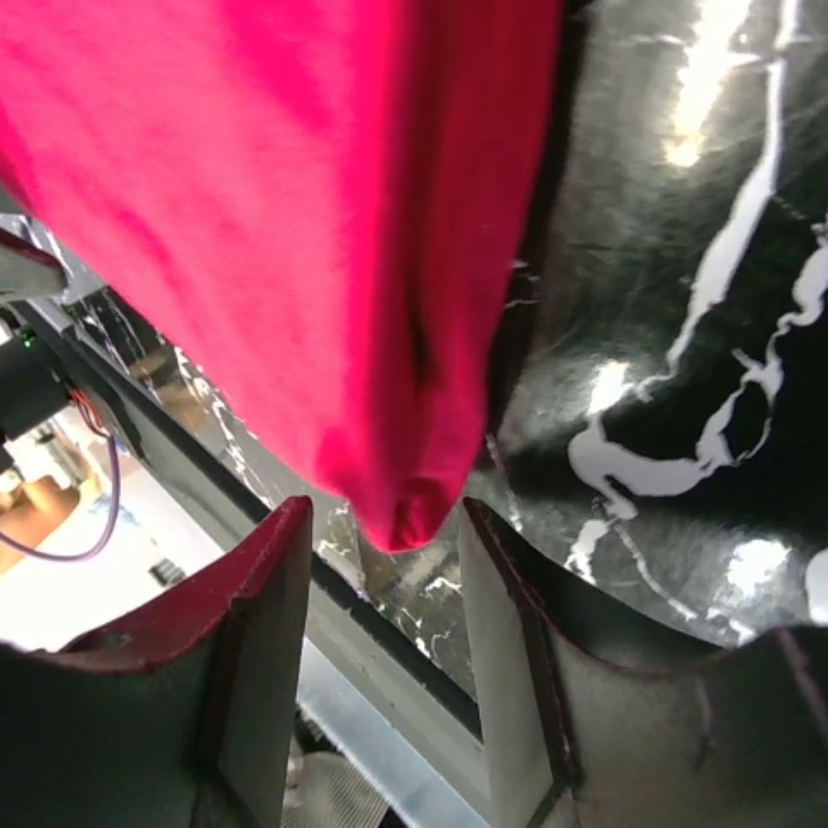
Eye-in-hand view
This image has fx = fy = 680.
The gap between the jaw tips and the cloth located at (294, 176) is about 7.9cm.
